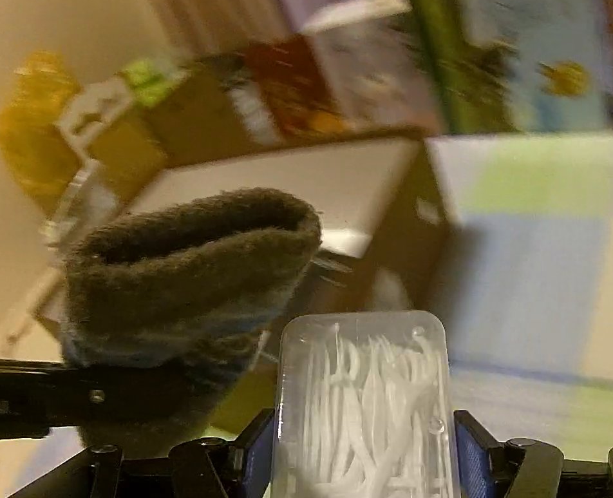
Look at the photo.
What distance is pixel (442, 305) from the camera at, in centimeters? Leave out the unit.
37.6
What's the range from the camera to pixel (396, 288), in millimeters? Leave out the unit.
325
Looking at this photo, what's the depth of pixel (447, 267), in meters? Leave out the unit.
0.407
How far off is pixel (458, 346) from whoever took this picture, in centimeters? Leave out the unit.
34.0
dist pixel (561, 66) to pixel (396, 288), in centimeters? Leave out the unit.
32.5
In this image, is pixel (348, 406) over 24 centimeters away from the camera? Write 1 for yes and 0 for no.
0
